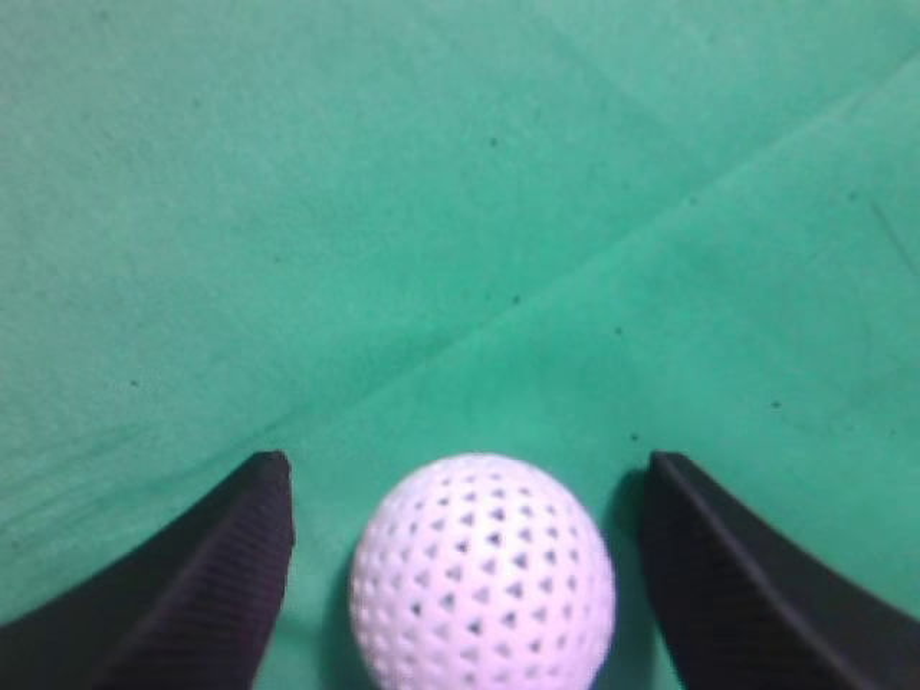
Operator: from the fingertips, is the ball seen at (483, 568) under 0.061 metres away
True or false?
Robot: true
